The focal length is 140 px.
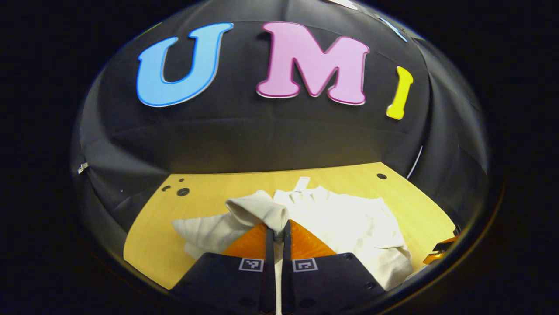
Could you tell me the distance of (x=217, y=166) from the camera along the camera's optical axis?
20.01 inches

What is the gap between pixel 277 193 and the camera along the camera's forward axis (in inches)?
17.62

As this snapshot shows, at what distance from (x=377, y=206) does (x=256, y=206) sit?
41.4 centimetres

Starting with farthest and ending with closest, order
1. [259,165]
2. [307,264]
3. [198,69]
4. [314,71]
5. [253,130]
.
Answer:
[259,165] > [253,130] > [314,71] > [198,69] > [307,264]

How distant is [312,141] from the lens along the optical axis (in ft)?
1.630

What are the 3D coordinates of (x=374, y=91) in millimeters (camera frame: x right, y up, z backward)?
(361, 297, -375)

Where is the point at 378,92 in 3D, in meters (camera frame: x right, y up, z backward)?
(0.387, 0.302, -0.378)

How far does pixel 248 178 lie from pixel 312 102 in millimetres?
386

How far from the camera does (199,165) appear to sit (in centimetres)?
48.9

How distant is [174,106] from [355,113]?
60.6 cm

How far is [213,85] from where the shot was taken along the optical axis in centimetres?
30.6

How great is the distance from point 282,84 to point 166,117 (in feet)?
1.253

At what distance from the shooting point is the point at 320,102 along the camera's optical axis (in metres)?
0.401

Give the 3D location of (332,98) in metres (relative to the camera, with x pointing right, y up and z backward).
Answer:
(0.174, 0.227, -0.385)

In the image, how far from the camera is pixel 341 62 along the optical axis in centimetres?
30.3

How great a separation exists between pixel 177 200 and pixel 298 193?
425mm

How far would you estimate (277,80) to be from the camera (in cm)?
32.8

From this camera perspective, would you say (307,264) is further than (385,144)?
No

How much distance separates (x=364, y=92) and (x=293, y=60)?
282 millimetres

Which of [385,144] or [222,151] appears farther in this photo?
[385,144]

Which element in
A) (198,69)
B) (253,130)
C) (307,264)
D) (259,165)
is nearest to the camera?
(307,264)

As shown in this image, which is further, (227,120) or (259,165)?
(259,165)

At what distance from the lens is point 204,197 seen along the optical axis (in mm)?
408
